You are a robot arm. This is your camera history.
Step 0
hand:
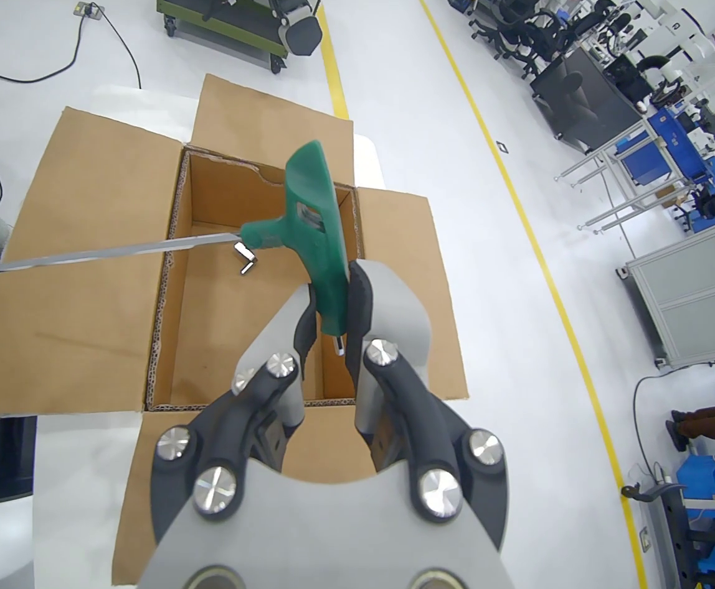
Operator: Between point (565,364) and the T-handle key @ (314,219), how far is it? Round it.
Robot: 2.1m
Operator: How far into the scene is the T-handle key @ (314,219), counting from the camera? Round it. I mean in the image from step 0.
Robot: 0.1m
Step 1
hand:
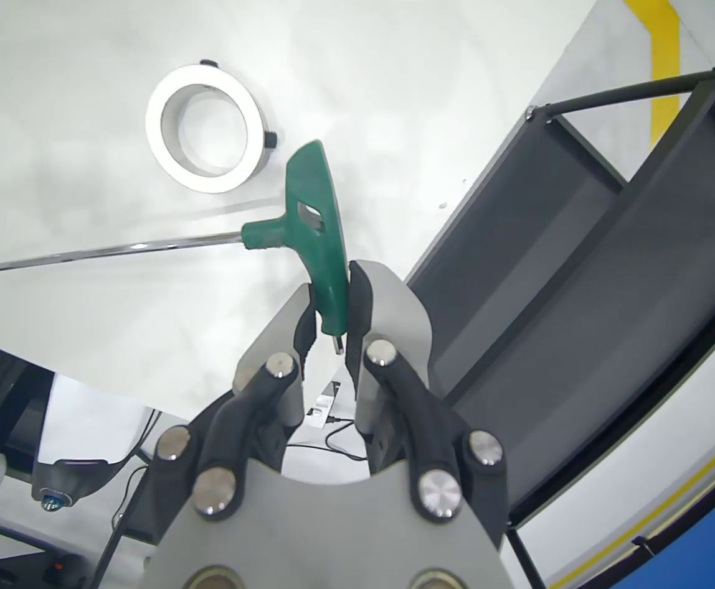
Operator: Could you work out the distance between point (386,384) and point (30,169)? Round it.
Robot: 0.2m
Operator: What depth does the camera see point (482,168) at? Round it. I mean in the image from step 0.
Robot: 2.1m
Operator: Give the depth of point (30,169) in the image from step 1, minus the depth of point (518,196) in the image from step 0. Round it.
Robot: -2.1m
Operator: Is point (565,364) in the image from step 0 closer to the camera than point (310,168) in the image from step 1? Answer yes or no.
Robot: no
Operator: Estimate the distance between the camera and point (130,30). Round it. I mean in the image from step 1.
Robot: 0.1m
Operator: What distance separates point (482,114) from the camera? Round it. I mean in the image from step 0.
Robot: 2.4m
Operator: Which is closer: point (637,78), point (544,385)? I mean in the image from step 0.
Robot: point (544,385)
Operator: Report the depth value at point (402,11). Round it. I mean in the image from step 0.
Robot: 2.5m
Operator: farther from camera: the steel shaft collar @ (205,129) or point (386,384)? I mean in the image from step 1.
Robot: the steel shaft collar @ (205,129)
